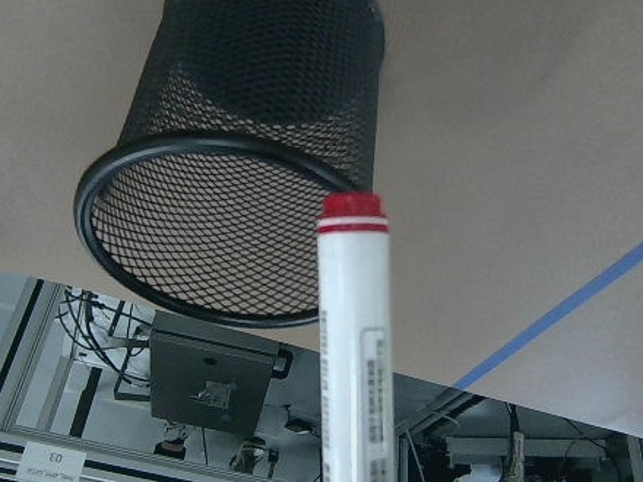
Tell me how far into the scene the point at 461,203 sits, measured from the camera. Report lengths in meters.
0.342 meters

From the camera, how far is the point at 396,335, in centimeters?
45.6 centimeters

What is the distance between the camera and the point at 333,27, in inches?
9.0 inches

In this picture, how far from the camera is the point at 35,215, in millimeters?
387 millimeters

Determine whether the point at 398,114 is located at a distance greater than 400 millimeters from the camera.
no

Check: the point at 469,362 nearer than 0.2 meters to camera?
no

